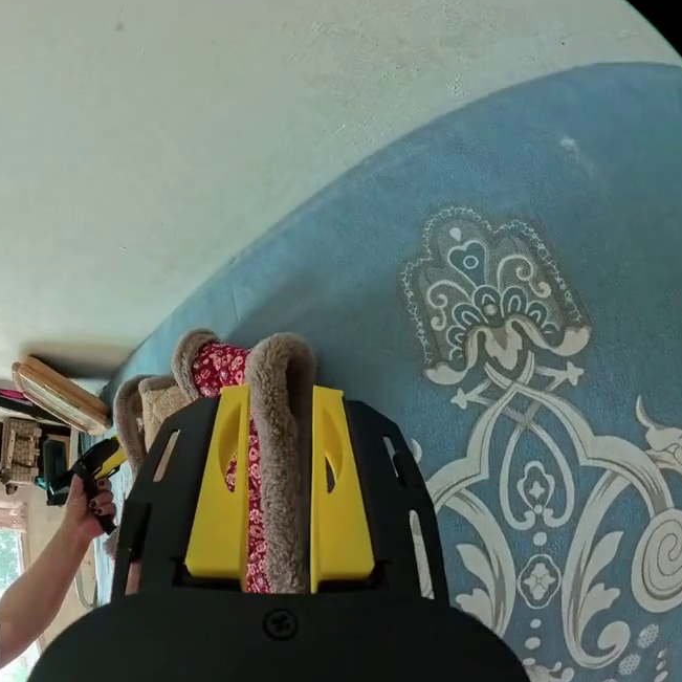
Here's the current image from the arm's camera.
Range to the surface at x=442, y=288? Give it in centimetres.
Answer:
It's about 22.9cm away.
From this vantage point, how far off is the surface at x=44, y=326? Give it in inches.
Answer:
It's roughly 19.0in from the lens.
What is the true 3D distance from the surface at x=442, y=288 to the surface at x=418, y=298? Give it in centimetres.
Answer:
That's roughly 2.1cm.
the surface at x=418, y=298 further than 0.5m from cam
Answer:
No.
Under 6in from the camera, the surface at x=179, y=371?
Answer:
No.
